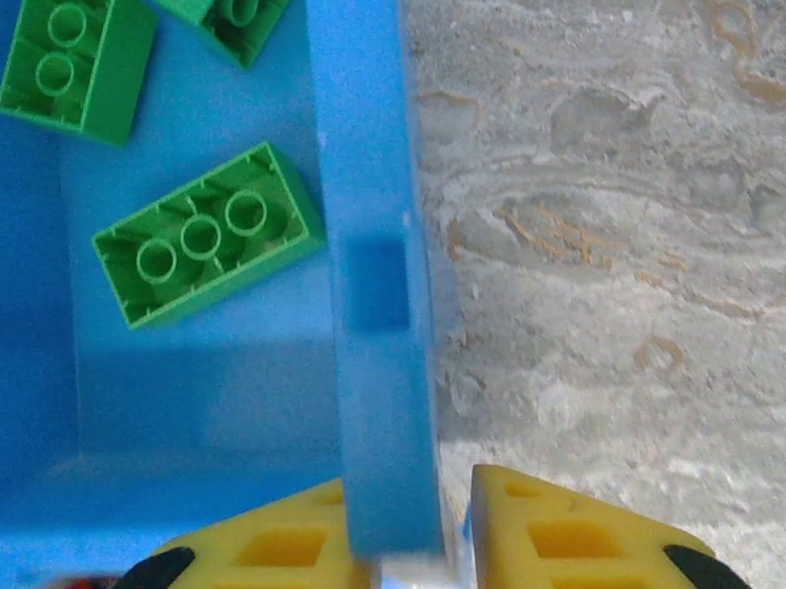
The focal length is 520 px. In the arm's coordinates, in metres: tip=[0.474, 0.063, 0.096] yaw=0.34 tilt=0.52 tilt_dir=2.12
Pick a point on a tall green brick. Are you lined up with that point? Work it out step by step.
Tall green brick: pixel (235, 13)
Going straight down, the gripper lands at: (457, 420)
Gap right in the picture ≈ -0.063 m
Gap up in the picture ≈ 0.130 m
Picture right, in the arm's axes = (cos(yaw), sin(yaw)) = (cos(0.34), sin(0.34)) = (0.943, 0.333)
Picture up, in the arm's axes = (-sin(yaw), cos(yaw)) = (-0.333, 0.943)
Move = gap right × picture right + gap up × picture up = -0.063 × (0.943, 0.333) + 0.130 × (-0.333, 0.943) = (-0.103, 0.102) m
New position = tip + move = (0.474, 0.063) + (-0.103, 0.102) = (0.371, 0.165) m
Length of the move = √((-0.103)² + 0.102²) = 0.145 m
Lined up (within 0.02 m)? 0.145 ≥ 0.02, so no
